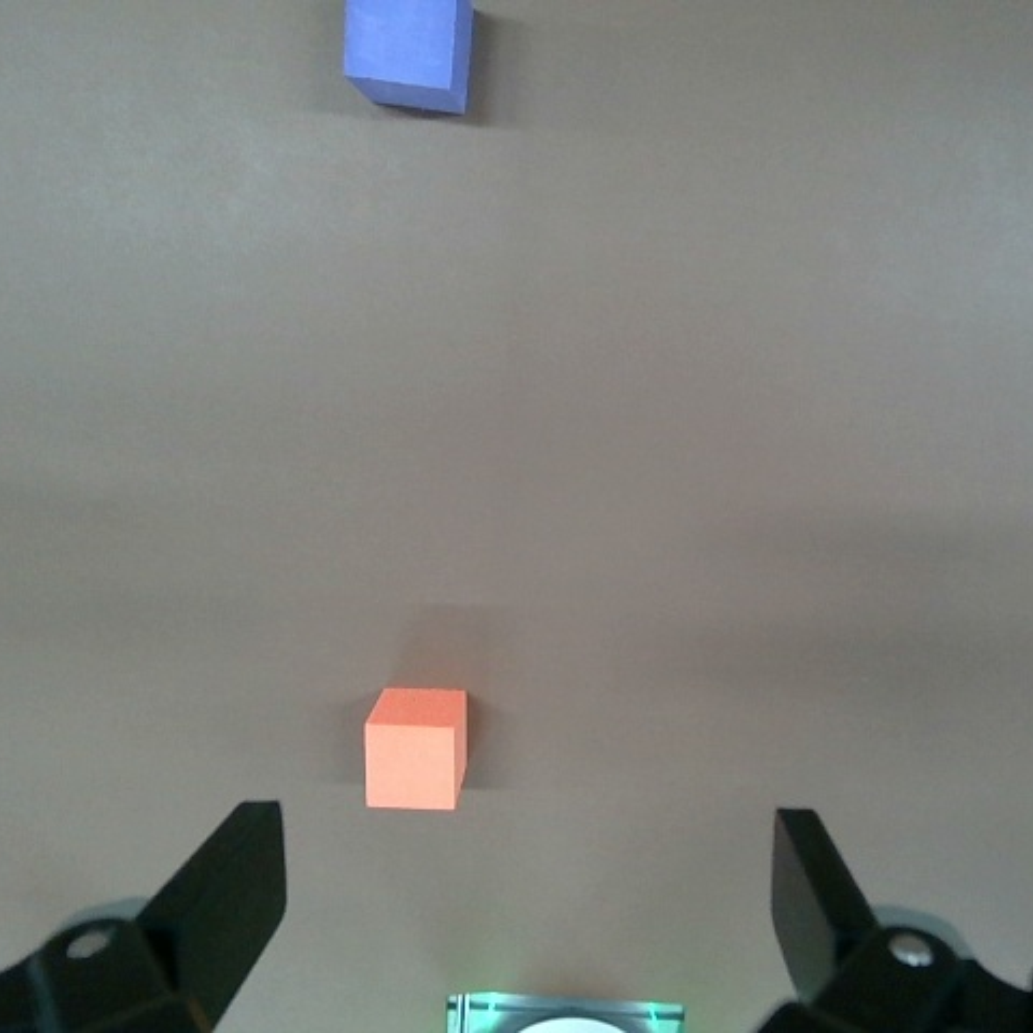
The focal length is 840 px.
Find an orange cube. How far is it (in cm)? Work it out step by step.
Location: (416, 745)
Opposite edges: (416, 687), (416, 808)
Size in the image = 808 - 687 = 121 px
Actual size ≈ 8.4 cm
Distance = focal length × actual size / size in the image = 840 × 8.4 / 121 = 58.3 cm
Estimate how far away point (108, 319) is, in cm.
54.6
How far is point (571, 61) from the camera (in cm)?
51.3
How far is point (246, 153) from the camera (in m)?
0.522
